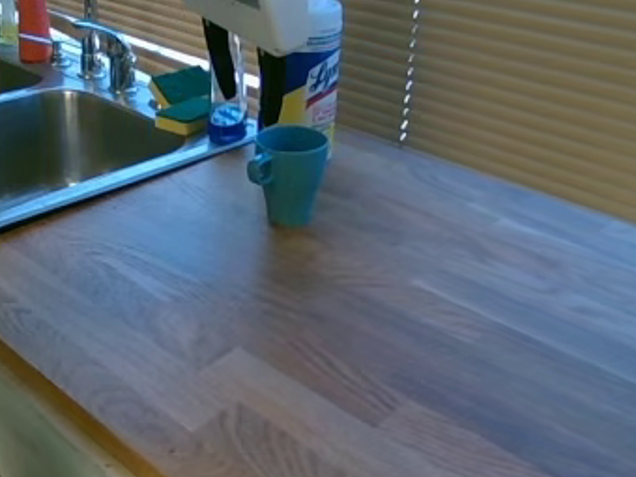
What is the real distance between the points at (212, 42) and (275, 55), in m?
0.12
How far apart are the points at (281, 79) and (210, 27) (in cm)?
11.3
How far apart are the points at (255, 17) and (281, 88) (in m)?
0.09
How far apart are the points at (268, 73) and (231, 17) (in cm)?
6.7
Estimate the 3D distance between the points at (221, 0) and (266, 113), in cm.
12.0
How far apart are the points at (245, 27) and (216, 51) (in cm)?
10.3
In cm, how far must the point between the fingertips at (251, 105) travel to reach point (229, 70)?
5.0
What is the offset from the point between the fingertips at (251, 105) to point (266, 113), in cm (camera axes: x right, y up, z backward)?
1.5, -1.9, 4.7
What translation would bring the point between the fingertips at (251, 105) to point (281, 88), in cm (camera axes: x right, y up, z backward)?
3.0, 0.4, 5.8
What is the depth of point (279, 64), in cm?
73.8
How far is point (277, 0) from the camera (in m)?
0.66
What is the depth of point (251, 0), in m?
0.69
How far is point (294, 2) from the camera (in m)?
0.67
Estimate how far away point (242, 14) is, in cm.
71.3
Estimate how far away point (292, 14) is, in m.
0.67
